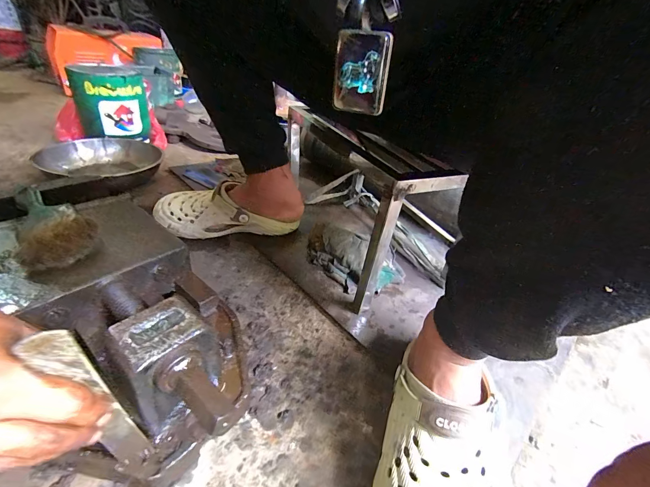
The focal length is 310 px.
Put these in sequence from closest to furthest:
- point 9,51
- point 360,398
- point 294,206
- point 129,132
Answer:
point 360,398
point 294,206
point 129,132
point 9,51

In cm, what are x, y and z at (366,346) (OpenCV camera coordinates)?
(5.9, 14.4, 43.9)

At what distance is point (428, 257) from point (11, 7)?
245.4 cm

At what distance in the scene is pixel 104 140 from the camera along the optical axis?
81.4 cm

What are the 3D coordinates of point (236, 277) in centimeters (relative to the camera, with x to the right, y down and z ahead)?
(-14.7, 5.5, 52.4)

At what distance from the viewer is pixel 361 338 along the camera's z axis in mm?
448

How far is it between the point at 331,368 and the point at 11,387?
12.06 inches

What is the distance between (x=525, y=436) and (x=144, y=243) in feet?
1.64

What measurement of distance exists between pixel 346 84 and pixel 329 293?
1.371 ft

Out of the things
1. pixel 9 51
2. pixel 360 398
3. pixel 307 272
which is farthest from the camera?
pixel 9 51

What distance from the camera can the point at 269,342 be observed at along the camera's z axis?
16.69 inches

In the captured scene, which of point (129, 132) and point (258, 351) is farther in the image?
point (129, 132)

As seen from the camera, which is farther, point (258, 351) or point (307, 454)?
point (258, 351)

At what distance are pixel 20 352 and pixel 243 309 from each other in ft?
0.99

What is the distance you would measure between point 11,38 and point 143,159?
174.5 cm

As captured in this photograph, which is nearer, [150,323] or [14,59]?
[150,323]

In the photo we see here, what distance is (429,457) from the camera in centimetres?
27.8

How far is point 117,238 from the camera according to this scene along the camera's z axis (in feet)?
1.25

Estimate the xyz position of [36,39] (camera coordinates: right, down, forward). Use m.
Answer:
(-1.216, -0.863, 1.315)

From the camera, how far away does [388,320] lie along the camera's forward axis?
0.48 metres

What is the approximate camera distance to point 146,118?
88.8cm

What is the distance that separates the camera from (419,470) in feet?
0.90

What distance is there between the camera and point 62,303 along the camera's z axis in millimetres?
305
